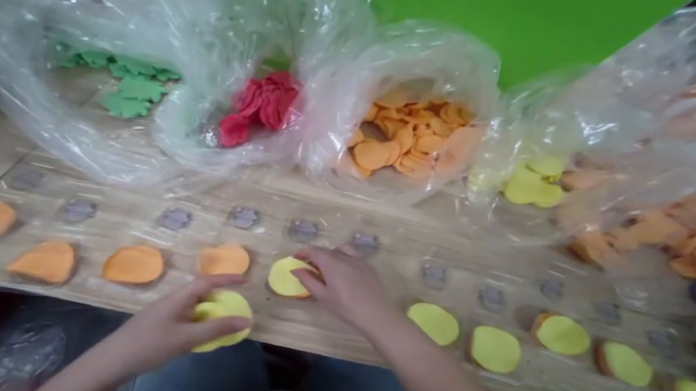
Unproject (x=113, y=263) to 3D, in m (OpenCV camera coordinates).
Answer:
(-0.262, 0.101, 0.315)

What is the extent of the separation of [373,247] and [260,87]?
35.2 centimetres

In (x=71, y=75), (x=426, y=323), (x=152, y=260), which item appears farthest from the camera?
(x=71, y=75)

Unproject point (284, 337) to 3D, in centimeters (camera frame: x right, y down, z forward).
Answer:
(-7.2, 21.3, 33.6)

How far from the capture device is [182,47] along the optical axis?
0.39 m

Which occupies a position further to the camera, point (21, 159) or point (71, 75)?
point (71, 75)

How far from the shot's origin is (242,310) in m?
0.28

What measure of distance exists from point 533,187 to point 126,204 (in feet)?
2.08

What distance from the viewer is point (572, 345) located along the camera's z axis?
17.29 inches

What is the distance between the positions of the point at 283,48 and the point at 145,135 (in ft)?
0.82

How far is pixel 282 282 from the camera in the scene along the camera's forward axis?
35.4cm

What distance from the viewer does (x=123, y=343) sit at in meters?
0.20

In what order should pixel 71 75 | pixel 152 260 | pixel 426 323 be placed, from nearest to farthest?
pixel 152 260 → pixel 426 323 → pixel 71 75

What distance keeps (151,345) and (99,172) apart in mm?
279

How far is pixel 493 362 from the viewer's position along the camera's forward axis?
1.258 ft

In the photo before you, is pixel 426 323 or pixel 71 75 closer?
pixel 426 323

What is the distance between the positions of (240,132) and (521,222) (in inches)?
19.57

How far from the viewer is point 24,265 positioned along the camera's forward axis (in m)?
0.28

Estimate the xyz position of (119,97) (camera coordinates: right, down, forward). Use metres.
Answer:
(-0.345, -0.196, 0.454)

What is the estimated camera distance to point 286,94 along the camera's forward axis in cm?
50.8

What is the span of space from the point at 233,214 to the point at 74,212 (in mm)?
190

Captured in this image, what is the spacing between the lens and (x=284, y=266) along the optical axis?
36.2 centimetres
